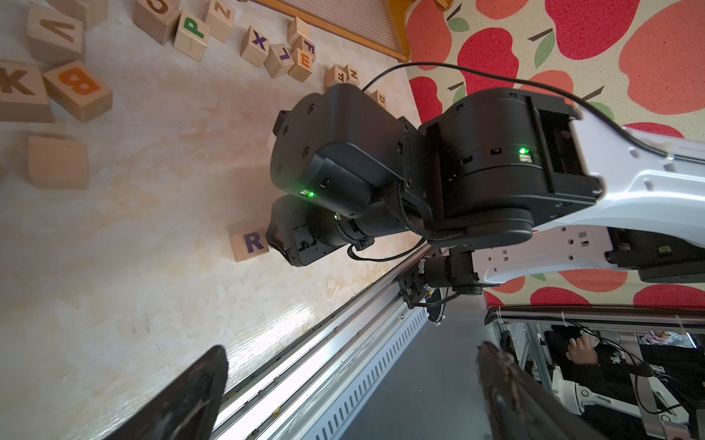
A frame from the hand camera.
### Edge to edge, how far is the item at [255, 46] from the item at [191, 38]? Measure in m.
0.050 meters.

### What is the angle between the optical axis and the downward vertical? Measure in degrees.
47°.

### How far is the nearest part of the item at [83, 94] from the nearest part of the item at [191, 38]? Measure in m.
0.102 meters.

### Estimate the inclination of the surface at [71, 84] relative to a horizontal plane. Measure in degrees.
3°.

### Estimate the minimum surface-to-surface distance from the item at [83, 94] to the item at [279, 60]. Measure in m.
0.205 meters.

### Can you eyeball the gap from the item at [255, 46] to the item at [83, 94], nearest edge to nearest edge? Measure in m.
0.176 meters.

